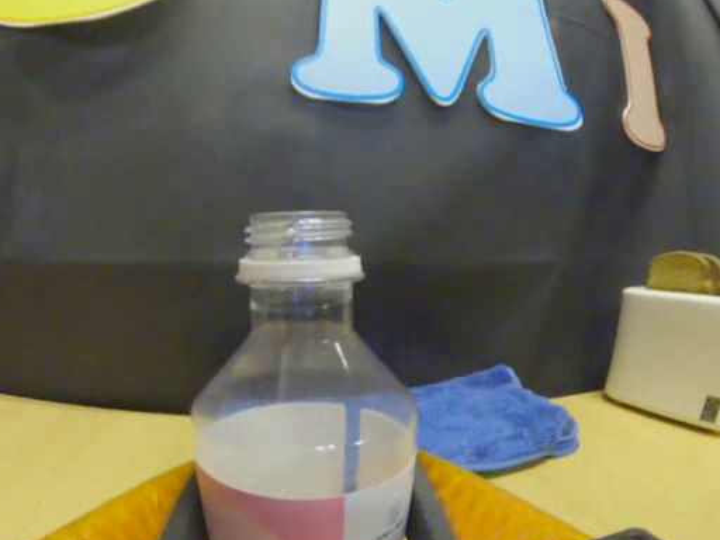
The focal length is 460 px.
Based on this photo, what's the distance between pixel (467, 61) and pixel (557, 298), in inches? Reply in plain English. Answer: Straight-line distance, pixel (467, 61) to pixel (557, 298): 13.9 in.
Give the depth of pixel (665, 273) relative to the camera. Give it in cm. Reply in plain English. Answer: From the lens, pixel (665, 273) is about 48.0 cm away.
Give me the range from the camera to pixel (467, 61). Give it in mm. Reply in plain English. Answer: The z-distance from the camera to pixel (467, 61) is 487 mm.
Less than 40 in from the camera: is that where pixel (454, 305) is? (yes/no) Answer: yes
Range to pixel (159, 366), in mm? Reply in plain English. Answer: The z-distance from the camera to pixel (159, 366) is 431 mm.
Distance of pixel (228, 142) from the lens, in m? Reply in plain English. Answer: From the viewpoint of this photo, pixel (228, 142) is 0.430 m away.
